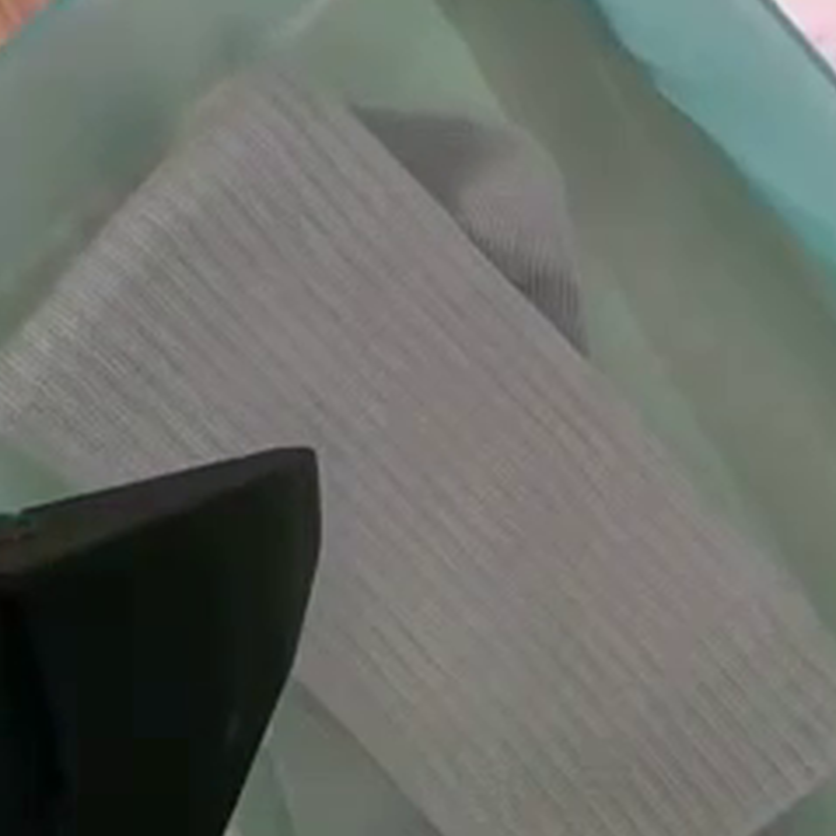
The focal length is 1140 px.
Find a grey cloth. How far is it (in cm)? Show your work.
Position in the image: (575, 666)
Edges: (112, 219), (770, 816)
Apparent span = sqrt((770 - 112)**2 + (816 - 219)**2) = 888 px
Real span ~ 16.5 cm
Depth = focal length * real span / apparent span = 1140 * 16.5 / 888 = 21.2 cm
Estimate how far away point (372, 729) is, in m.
0.229
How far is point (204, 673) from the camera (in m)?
0.085
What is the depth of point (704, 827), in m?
0.224
